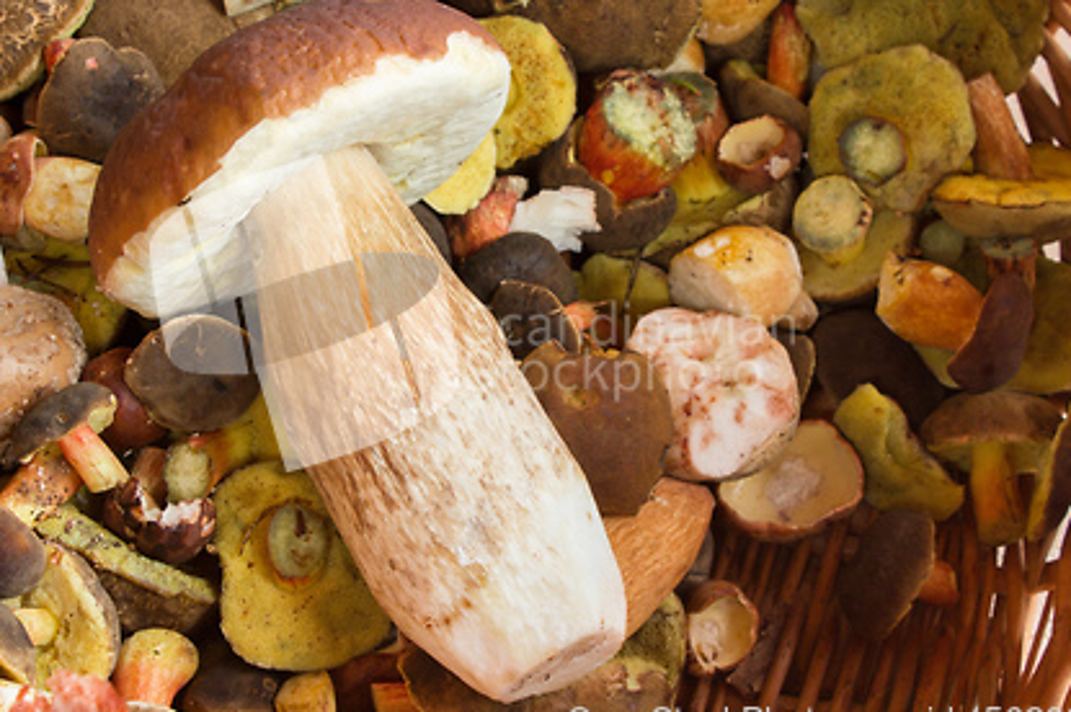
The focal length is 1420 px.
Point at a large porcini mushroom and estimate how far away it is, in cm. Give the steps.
Position in the image: (308, 243)
Opposite edges: (236, 37), (550, 687)
Apparent size = sqrt((550 - 236)**2 + (687 - 37)**2) = 722 px
Physical size ~ 17.7 cm
Distance = focal length * physical size / apparent size = 1420 * 17.7 / 722 = 34.8 cm
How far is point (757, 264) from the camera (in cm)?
44.9
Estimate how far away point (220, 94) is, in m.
0.32
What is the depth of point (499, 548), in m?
0.34
